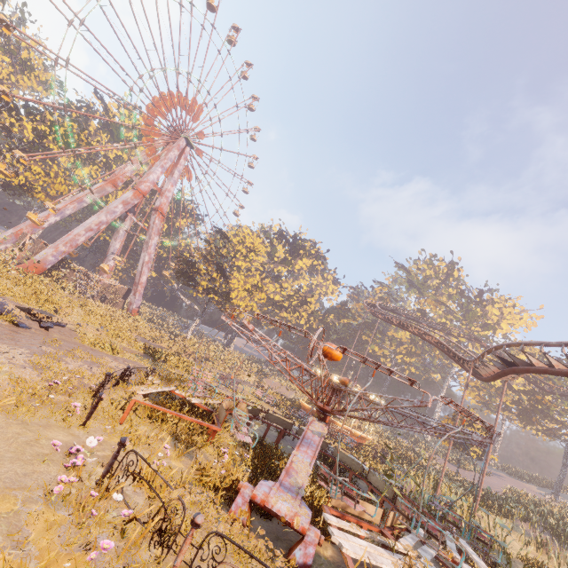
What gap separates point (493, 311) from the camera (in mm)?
55750

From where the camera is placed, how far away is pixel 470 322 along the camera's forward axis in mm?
54875

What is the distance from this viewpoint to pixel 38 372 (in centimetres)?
777

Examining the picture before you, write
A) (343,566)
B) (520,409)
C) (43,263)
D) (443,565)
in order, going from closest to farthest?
1. (343,566)
2. (443,565)
3. (43,263)
4. (520,409)

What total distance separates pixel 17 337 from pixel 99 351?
455 cm

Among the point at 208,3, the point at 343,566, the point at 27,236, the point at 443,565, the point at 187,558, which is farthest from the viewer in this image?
the point at 208,3

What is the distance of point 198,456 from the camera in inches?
302

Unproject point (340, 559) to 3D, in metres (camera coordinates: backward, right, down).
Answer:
(-6.02, 1.19, 5.84)

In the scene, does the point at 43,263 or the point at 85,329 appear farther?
the point at 43,263

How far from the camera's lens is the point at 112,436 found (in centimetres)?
648

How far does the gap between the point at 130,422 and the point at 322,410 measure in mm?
6216

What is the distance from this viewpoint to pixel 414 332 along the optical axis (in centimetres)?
3009

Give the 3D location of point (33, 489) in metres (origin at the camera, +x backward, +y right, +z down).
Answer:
(-4.00, -3.53, 2.89)

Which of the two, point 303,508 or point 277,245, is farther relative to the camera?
point 277,245

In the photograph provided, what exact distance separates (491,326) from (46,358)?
6382 centimetres

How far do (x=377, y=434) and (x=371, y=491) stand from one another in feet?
97.3

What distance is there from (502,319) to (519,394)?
13697 millimetres

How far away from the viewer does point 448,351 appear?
969 inches

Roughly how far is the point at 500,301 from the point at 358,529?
66.0 m

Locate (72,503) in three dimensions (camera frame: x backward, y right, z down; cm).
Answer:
(-410, -305, 317)

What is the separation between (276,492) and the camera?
5.88 m

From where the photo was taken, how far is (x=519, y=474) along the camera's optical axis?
152 ft

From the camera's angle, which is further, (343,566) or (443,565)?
(443,565)
